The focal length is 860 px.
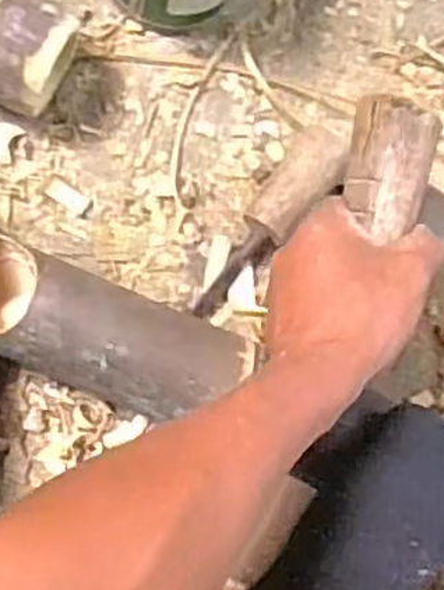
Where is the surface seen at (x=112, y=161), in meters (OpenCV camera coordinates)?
(-0.077, -0.093, 0.606)

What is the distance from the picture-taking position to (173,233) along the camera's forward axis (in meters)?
0.609

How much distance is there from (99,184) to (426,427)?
273 millimetres

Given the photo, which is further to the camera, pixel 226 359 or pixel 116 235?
pixel 116 235

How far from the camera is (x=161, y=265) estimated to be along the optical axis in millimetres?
604

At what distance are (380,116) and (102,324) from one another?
0.196m

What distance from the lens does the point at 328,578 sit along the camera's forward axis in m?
0.482

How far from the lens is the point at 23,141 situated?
59.6 cm

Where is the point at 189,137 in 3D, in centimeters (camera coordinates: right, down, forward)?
(-2.4, -11.1, 62.1)

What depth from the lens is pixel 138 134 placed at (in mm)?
613

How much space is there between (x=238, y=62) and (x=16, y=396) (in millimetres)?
284

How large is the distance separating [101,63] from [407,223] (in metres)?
0.257

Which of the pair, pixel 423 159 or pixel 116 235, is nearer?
pixel 423 159

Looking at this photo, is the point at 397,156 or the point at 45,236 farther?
the point at 45,236

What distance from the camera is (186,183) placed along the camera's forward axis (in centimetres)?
61.5

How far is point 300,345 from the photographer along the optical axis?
41.3 cm

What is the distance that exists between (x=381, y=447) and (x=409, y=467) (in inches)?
0.83

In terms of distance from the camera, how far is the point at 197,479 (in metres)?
0.333

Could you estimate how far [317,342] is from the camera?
1.350 feet

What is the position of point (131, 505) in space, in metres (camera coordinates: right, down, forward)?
(-0.032, 0.075, 0.299)

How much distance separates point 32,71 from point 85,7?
101 mm
